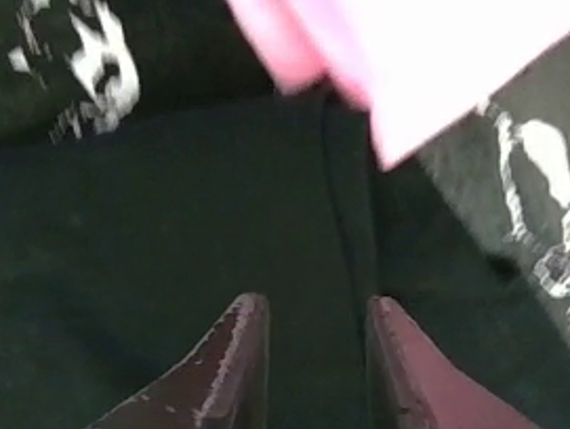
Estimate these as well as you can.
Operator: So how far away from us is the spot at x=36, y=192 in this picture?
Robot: approximately 22.8 cm
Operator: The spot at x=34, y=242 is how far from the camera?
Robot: approximately 23.2 cm
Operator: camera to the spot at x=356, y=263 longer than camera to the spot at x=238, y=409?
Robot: yes
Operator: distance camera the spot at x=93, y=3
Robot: approximately 21.9 cm
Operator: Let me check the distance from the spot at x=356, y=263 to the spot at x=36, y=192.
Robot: approximately 9.0 cm
